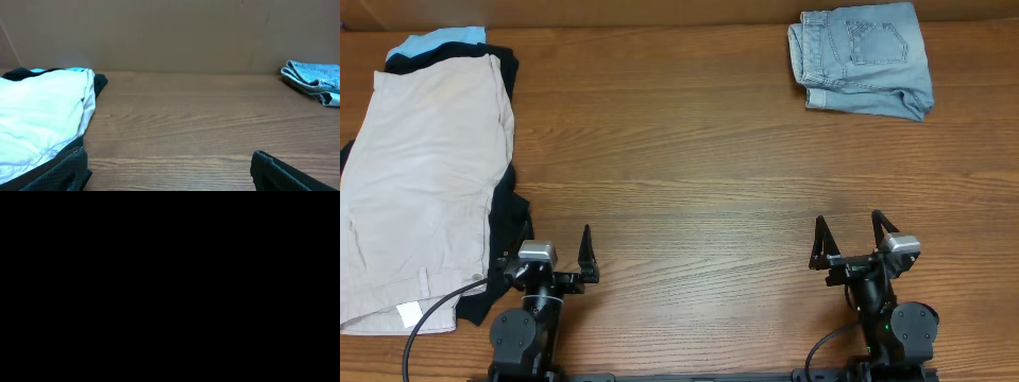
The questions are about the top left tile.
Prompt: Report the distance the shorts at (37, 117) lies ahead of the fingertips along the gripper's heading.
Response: 17.9 centimeters

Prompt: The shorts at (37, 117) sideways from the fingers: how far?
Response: left 23.2 centimeters

